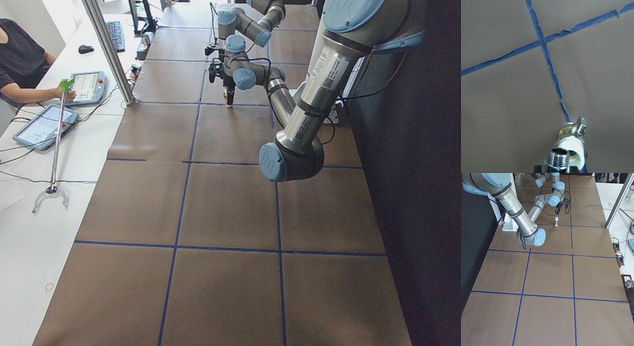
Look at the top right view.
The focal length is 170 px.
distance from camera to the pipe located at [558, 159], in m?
0.15 meters
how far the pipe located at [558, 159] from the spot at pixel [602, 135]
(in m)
0.16 meters
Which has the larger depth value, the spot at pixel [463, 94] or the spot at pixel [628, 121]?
the spot at pixel [463, 94]
